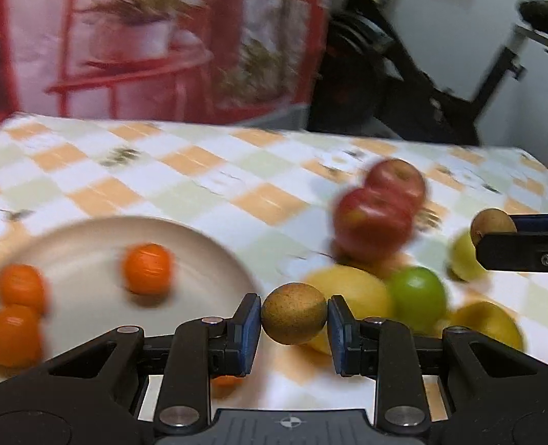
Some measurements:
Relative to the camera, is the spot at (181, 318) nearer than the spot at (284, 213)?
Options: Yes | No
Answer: Yes
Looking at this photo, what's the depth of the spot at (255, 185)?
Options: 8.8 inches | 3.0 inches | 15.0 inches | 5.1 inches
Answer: 15.0 inches
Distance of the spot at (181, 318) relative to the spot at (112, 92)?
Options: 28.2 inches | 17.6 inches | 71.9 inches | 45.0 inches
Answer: 28.2 inches
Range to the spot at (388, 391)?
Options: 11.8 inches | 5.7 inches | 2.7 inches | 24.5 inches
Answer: 2.7 inches
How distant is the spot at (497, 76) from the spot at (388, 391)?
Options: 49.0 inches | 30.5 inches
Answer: 49.0 inches
